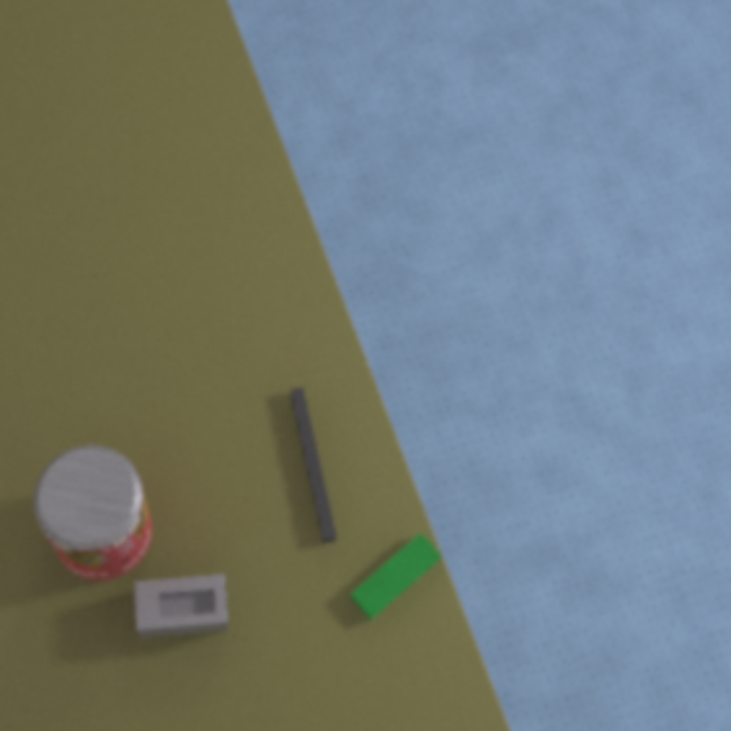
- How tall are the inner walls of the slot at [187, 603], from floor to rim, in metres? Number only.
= 0.009
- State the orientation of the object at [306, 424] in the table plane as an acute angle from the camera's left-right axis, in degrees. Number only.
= 77
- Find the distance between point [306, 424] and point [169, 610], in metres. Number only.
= 0.178
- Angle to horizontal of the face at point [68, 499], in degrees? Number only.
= 0
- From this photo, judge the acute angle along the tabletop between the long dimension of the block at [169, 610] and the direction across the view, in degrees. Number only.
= 6
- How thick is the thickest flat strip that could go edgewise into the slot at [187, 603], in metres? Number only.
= 0.017
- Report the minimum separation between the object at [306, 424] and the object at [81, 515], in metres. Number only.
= 0.126
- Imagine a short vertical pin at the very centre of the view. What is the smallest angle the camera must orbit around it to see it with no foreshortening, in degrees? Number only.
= 69
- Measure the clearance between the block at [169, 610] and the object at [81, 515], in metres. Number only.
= 0.015
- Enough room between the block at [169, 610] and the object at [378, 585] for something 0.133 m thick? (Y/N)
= N.
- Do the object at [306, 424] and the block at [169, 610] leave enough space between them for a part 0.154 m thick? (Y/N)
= N.
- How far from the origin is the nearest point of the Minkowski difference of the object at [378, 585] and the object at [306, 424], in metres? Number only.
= 0.038
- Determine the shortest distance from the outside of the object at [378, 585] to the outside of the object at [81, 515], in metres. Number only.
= 0.156
